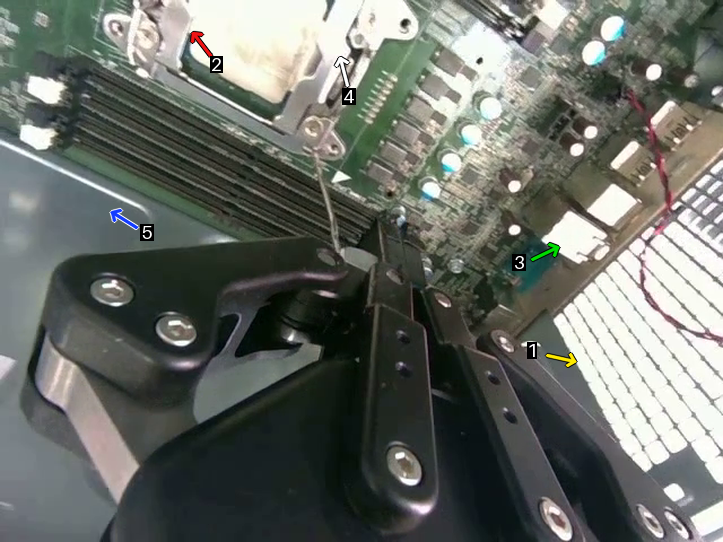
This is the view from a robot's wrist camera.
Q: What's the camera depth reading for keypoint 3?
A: Close to 18.7 centimetres.
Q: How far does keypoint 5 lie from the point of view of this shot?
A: I'd estimate 19.4 centimetres.
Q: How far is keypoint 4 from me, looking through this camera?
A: Approximately 16.9 centimetres.
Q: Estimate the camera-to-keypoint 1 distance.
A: 17.9 centimetres, roughly.
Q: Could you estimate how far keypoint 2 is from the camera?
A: I'd say 16.3 centimetres.
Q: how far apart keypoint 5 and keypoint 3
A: 19.1 centimetres
